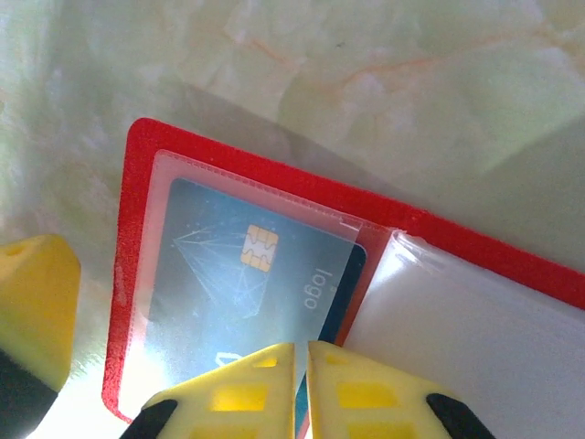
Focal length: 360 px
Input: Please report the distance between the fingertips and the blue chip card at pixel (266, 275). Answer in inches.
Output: Approx. 1 in
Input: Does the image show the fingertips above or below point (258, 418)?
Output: Above
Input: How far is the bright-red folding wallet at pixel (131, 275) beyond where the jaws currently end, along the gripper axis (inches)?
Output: Approx. 1 in
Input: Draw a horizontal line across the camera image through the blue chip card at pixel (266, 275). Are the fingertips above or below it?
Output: Below
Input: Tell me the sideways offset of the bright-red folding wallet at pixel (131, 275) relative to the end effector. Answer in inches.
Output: Left: 2 in
